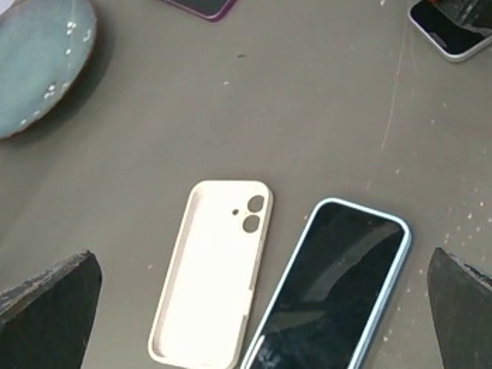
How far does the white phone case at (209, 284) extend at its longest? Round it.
15 cm
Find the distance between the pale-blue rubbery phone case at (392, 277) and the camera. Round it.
38 cm
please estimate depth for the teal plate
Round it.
65 cm
